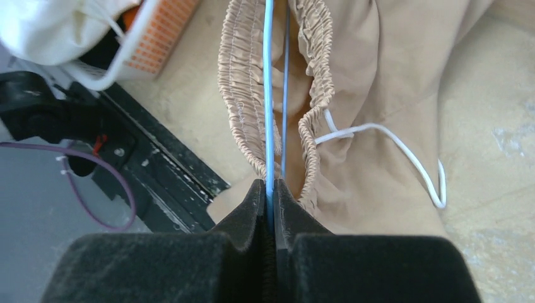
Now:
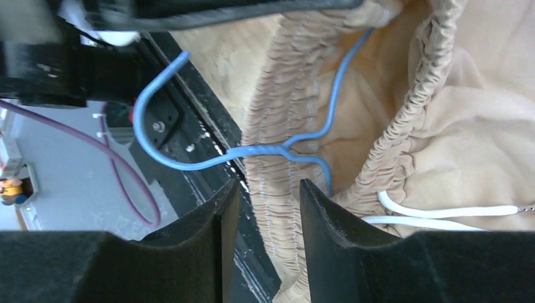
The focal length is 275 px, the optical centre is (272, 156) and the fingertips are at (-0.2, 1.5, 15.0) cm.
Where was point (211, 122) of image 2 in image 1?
[159, 144]
